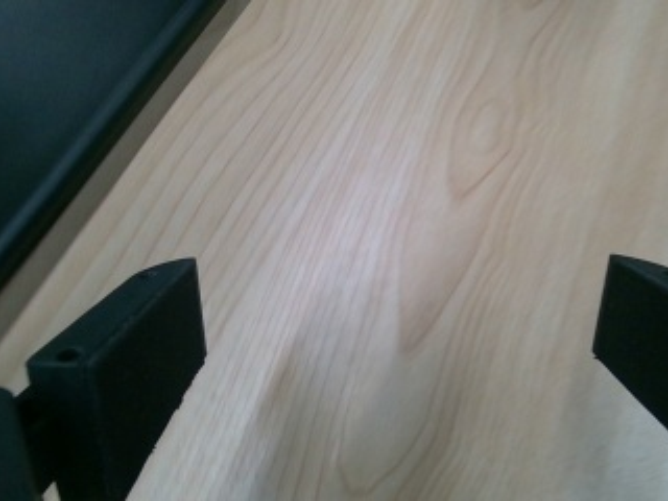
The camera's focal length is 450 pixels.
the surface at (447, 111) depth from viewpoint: 0.183 m.
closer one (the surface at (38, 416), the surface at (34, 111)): The surface at (38, 416).
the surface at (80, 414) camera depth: 0.062 m.
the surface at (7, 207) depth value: 0.170 m.
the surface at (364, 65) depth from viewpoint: 0.193 m.
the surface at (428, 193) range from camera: 0.170 m.
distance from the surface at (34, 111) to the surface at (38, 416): 0.165 m.
